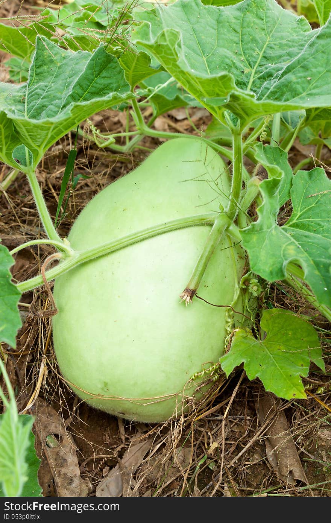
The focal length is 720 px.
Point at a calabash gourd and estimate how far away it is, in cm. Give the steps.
Location: (145, 290)
Edge pixels: (118, 415), (183, 137)
Apparent span = sqrt((183 - 118)**2 + (415 - 137)**2) = 285 px
Real span ~ 28.2 cm
Depth = focal length * real span / apparent span = 720 * 28.2 / 285 = 71.2 cm
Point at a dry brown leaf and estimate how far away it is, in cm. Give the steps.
Location: (59, 452)
Edge pixels: (38, 398), (75, 496)
Apparent span = sqrt((75 - 38)**2 + (496 - 398)**2) = 105 px
Real span ~ 10.8 cm
Depth = focal length * real span / apparent span = 720 * 10.8 / 105 = 74.1 cm
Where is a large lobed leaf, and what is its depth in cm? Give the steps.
Location: (277, 353)
Edge pixels: (222, 356), (320, 352)
Apparent span = sqrt((320 - 222)**2 + (356 - 352)**2) = 98 px
Real span ~ 9.6 cm
Depth = focal length * real span / apparent span = 720 * 9.6 / 98 = 70.5 cm
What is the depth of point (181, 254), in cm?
70.5
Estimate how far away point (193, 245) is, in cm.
71.1
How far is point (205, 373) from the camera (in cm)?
71.6
